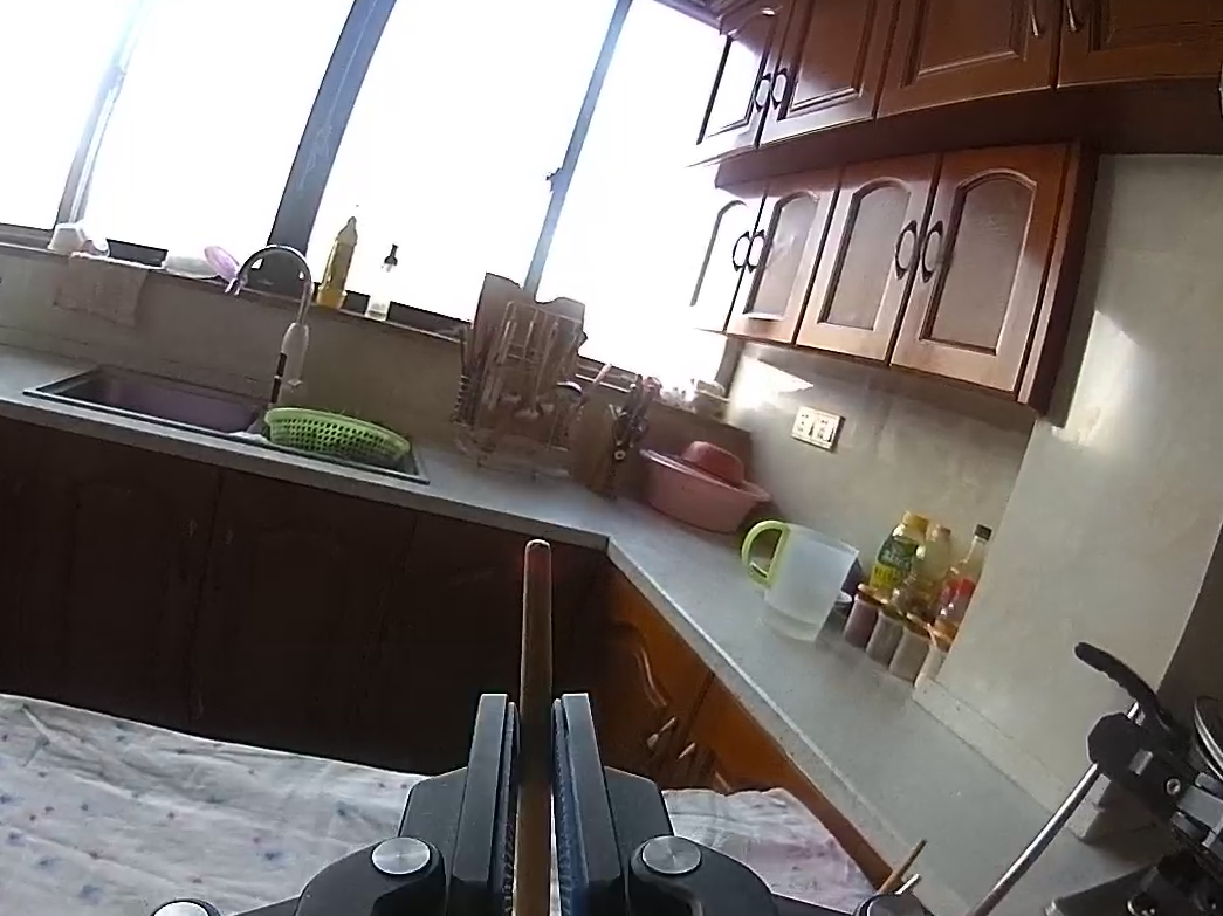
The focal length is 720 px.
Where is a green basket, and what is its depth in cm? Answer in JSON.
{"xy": [311, 432], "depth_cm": 129.0}
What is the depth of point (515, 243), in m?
1.859
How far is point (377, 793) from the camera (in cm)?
52.5
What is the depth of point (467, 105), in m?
1.710
